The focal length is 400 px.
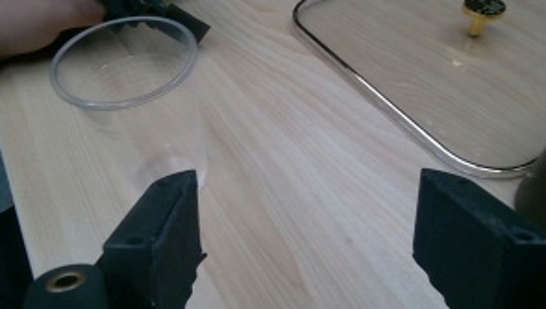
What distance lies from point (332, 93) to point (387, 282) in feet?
0.496

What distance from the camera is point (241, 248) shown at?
0.740 feet

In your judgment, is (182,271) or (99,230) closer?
(182,271)

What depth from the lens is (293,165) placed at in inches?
10.37

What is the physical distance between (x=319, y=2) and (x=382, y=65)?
110 mm

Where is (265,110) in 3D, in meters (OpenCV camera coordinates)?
(-0.006, -0.033, 0.300)

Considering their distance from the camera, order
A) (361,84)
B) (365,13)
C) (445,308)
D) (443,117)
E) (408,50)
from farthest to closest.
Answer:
(365,13), (408,50), (361,84), (443,117), (445,308)

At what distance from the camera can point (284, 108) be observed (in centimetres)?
30.0

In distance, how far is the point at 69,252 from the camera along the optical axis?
0.228 meters

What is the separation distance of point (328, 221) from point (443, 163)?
0.088 m

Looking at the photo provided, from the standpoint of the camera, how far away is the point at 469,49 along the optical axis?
33.6cm

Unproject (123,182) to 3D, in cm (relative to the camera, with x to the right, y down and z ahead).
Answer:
(-9.7, 1.8, 26.0)

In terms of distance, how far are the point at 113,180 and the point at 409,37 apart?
266 millimetres

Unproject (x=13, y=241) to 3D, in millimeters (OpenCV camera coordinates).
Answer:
(-218, 73, 335)

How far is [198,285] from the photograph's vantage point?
21.3 centimetres

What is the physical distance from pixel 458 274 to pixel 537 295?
15 mm

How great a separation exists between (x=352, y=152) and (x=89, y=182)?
17.4cm

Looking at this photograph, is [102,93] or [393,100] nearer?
[102,93]

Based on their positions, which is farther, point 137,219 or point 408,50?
point 408,50

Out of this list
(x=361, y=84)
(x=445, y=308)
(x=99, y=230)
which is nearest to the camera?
(x=445, y=308)

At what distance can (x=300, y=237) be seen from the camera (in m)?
0.229

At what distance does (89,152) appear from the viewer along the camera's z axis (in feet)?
0.914

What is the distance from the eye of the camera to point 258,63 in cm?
33.7
